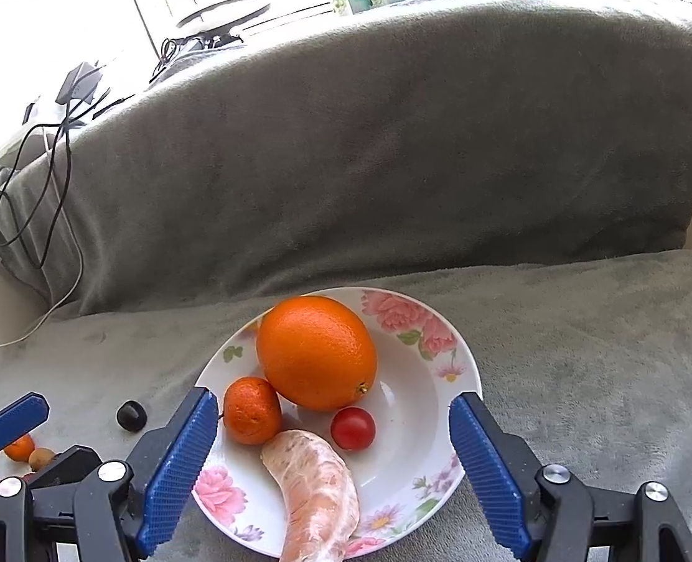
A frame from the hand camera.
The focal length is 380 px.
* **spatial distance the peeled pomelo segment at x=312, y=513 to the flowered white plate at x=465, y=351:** 4.6 inches
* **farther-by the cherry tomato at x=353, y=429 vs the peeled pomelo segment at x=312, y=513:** 2.1 inches
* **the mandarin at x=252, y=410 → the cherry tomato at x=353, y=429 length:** 2.2 inches
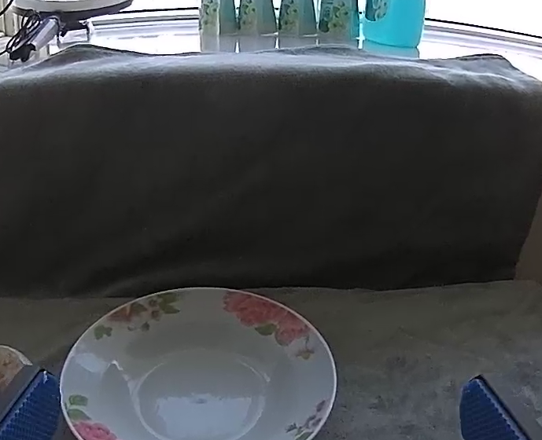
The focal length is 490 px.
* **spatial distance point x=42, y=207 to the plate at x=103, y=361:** 6.6 inches
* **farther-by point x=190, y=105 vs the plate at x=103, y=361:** 2.5 inches
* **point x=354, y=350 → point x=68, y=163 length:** 11.1 inches
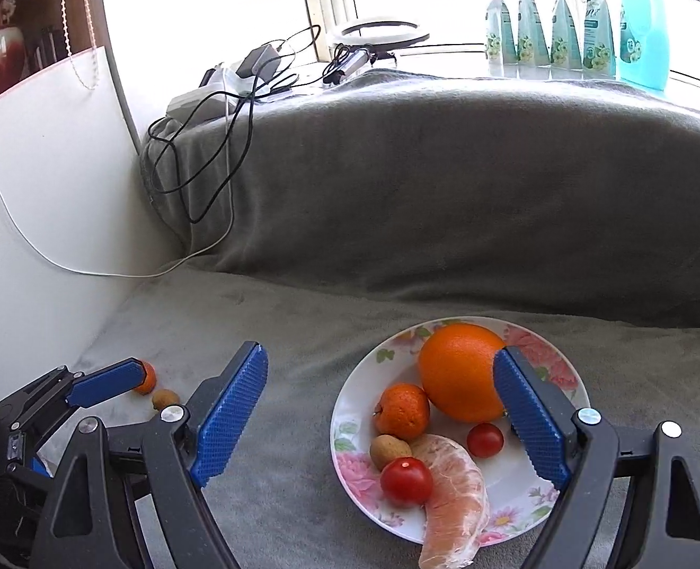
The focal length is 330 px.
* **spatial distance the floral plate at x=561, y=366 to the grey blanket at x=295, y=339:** 9.5 inches
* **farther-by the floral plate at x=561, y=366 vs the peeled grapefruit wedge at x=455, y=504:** 2.1 inches
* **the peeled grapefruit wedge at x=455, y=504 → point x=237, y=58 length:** 29.8 inches
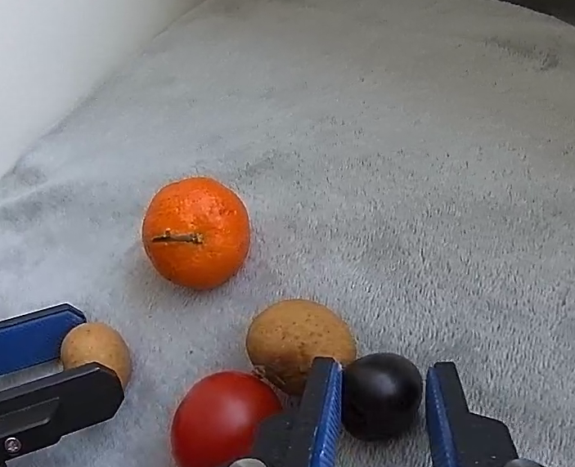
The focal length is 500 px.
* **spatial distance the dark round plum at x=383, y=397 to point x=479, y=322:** 1.5 inches
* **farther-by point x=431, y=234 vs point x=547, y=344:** 1.3 inches
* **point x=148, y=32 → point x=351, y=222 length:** 8.9 inches
